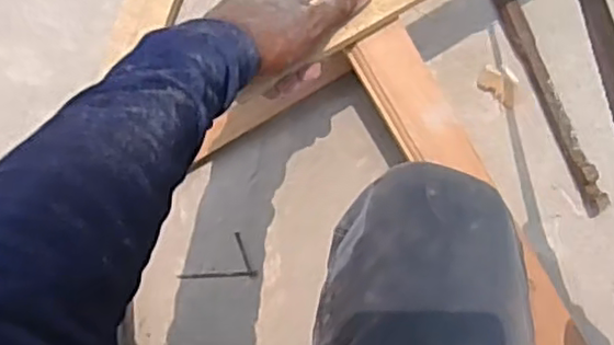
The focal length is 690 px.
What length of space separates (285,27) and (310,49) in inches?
1.43

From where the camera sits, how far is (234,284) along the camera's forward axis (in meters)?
0.690

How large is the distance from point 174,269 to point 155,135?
343 millimetres

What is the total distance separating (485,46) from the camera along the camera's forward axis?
65.5 centimetres

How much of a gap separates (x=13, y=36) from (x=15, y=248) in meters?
0.462

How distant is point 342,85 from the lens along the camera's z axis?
2.228ft

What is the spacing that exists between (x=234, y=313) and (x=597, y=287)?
36.2 centimetres

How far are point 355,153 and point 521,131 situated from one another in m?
0.166

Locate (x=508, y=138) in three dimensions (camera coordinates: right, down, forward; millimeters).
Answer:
(201, -34, 664)

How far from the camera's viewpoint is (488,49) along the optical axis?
65.4 cm

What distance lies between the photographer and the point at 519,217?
66.2 cm

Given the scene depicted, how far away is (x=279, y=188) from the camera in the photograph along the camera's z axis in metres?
0.682

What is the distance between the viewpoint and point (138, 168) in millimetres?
358

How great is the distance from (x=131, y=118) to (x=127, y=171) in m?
0.033

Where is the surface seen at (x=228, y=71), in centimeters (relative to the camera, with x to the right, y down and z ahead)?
(-4.6, -6.3, 45.2)

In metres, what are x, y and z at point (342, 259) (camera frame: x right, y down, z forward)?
(0.026, 0.060, 0.479)

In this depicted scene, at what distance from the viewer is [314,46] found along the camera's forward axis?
0.522 m

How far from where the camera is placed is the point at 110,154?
1.136ft
